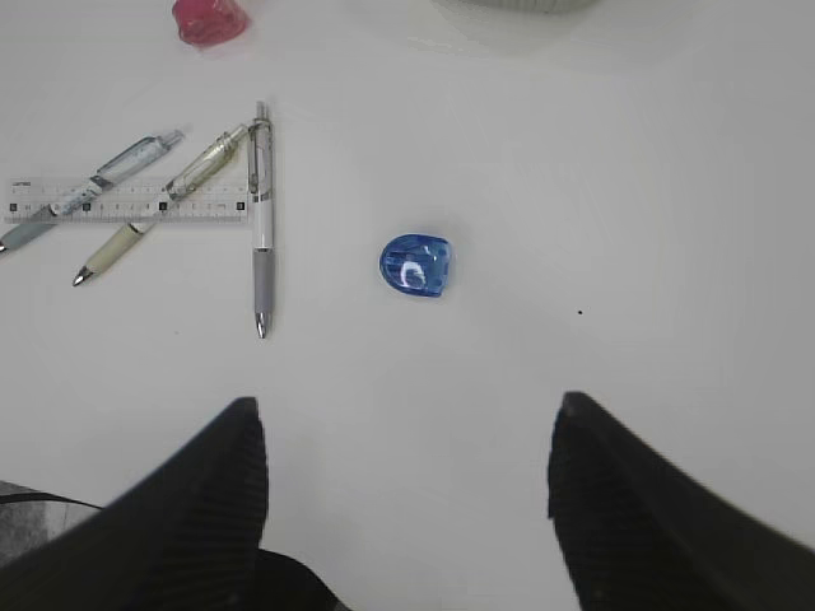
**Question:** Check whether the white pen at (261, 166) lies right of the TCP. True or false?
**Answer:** False

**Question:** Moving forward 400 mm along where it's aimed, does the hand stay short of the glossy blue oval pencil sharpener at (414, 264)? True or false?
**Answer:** False

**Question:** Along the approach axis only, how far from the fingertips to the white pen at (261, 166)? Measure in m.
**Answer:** About 0.291 m

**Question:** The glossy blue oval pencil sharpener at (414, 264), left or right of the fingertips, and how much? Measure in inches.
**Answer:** Right by 0.4 in

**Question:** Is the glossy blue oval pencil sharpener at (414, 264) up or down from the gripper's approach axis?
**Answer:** Down

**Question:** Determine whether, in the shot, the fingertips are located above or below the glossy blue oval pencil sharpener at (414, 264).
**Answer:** Below

